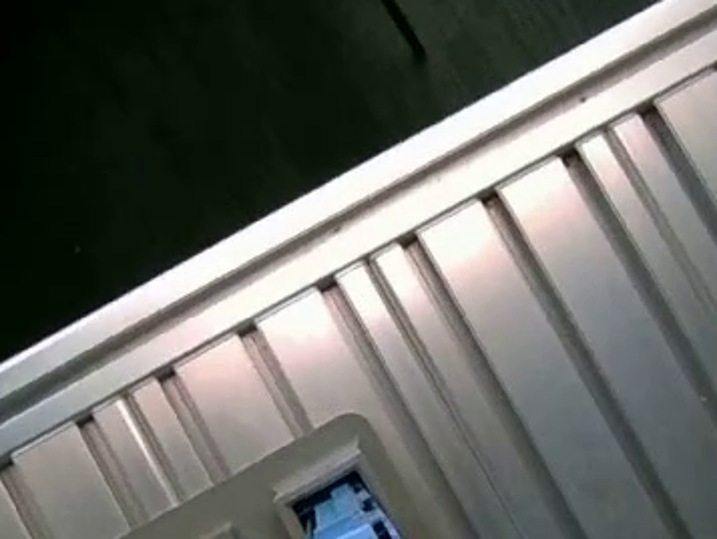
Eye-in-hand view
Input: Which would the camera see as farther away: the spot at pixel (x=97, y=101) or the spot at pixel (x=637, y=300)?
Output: spot at pixel (x=97, y=101)
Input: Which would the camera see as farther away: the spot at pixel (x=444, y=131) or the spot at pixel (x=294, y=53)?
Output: spot at pixel (x=294, y=53)
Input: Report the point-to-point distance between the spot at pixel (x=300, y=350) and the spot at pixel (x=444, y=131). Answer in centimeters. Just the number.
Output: 11.2
